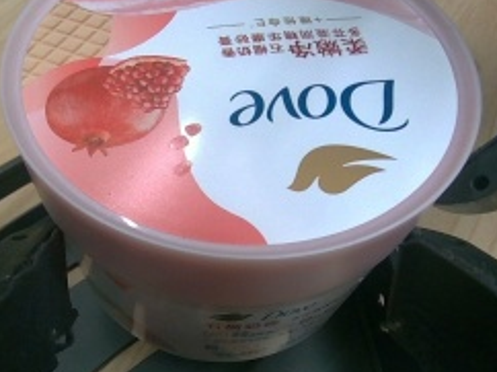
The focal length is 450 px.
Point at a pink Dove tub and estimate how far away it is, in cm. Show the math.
Position in the image: (245, 144)
Edges: (31, 175), (454, 175)
Size in pixels = 454 − 31 = 423 px
Actual size ≈ 6.5 cm
Depth = focal length × actual size / size in pixels = 450 × 6.5 / 423 = 6.9 cm
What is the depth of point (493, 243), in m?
0.18
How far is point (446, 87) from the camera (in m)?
0.07
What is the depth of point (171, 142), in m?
0.07
